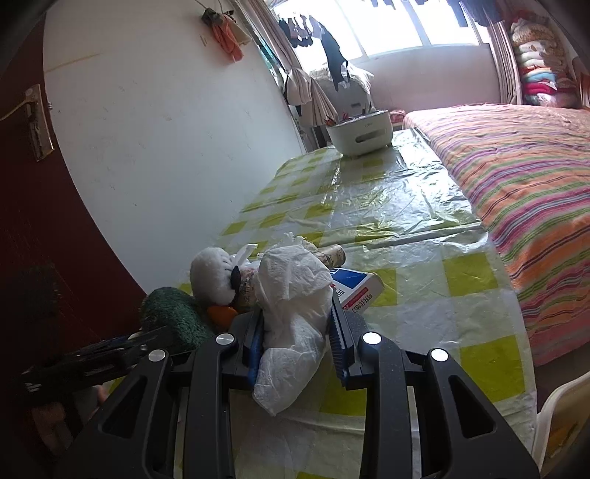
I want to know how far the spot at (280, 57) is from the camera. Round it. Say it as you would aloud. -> One hundred twenty-nine centimetres.
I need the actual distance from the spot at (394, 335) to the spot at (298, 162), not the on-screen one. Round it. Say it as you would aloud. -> Eighty-three centimetres.
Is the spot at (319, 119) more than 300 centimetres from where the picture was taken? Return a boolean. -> False
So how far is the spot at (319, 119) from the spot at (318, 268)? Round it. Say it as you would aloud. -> One hundred eighty centimetres.
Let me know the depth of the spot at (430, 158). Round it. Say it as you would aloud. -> Forty-five centimetres.
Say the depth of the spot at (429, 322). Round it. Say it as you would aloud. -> Seventeen centimetres.
